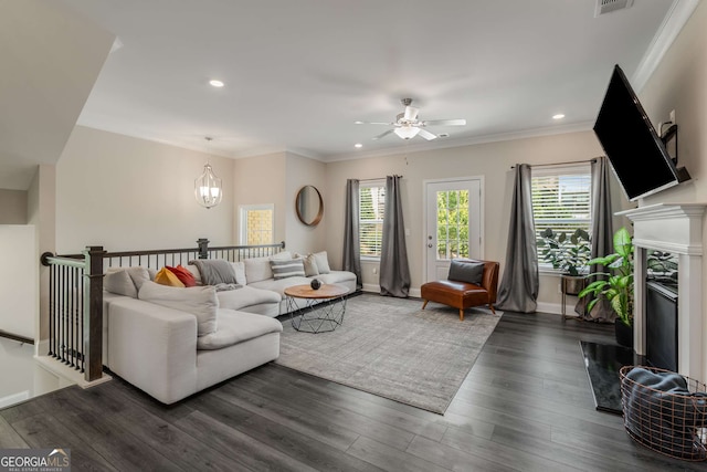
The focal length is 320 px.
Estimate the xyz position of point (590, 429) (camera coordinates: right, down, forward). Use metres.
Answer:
(1.51, 1.23, 2.05)

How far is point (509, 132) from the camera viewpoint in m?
5.09

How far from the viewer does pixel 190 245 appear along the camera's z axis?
19.5 feet

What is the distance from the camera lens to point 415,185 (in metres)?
5.97

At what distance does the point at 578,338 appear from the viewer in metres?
3.75

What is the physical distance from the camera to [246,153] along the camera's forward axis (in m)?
6.46

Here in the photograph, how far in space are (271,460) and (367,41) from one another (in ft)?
9.88

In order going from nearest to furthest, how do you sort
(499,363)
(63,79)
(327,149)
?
1. (63,79)
2. (499,363)
3. (327,149)

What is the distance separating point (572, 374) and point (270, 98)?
4.20 m

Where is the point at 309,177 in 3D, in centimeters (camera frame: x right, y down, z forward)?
(-90, -120, 663)

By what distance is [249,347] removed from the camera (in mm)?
2826

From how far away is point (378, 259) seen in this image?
21.2 feet

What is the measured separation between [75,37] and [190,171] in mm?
3693

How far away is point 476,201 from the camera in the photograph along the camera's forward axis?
5.42 metres

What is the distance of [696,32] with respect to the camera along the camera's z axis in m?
2.09

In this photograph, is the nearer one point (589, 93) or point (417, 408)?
point (417, 408)

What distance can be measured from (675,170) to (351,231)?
192 inches

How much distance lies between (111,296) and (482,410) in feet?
11.0

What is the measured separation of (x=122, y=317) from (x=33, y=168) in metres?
1.91

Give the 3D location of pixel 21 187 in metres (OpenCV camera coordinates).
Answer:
(-3.46, -0.51, 3.36)

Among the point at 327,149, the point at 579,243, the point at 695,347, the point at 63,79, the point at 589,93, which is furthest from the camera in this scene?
the point at 327,149

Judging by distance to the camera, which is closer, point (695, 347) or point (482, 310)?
point (695, 347)

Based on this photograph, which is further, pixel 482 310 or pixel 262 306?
pixel 482 310
